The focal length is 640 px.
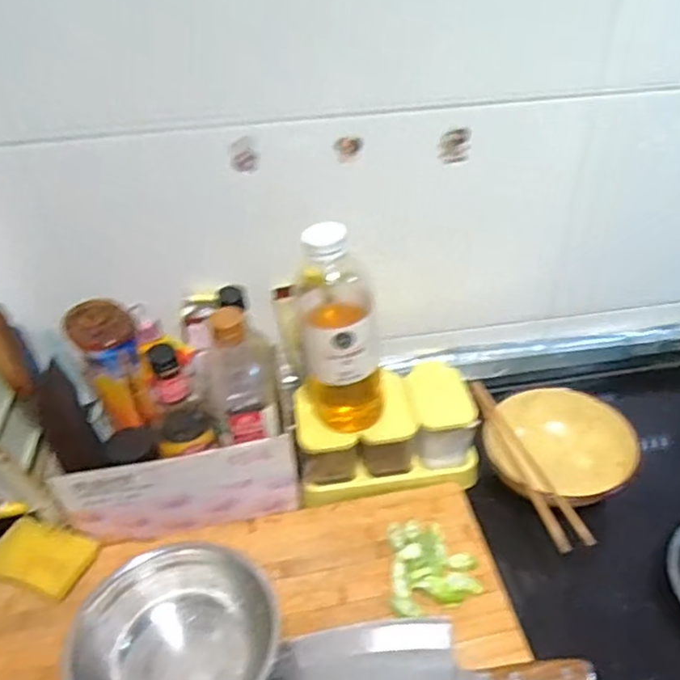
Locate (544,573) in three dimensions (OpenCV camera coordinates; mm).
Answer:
(240, 274, 723)

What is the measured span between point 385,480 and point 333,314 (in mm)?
215

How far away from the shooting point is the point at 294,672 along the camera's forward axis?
57.4cm

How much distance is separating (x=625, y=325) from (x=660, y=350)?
2.85 inches

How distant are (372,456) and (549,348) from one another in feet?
1.00

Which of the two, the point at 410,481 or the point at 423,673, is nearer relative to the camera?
the point at 423,673

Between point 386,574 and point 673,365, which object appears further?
point 673,365

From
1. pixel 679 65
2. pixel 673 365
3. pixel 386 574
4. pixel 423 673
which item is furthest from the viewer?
pixel 673 365

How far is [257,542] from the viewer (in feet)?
2.23

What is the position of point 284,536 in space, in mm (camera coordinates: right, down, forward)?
(-61, 216, 690)

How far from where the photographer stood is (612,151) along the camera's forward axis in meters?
0.73

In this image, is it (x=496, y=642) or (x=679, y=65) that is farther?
(x=679, y=65)

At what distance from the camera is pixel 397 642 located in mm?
595

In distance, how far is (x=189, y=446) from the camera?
64.7cm

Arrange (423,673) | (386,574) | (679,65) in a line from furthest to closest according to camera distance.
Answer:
(679,65)
(386,574)
(423,673)

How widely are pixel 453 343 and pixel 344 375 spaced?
0.788ft

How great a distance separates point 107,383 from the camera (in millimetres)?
651

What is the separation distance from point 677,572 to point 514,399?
0.869 feet

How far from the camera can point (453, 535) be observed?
68.1 cm

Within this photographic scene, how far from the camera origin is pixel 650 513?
31.70 inches

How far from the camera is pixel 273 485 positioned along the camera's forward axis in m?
0.69

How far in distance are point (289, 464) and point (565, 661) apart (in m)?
0.33

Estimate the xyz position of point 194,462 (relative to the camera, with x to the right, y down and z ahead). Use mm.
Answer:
(-146, 124, 641)
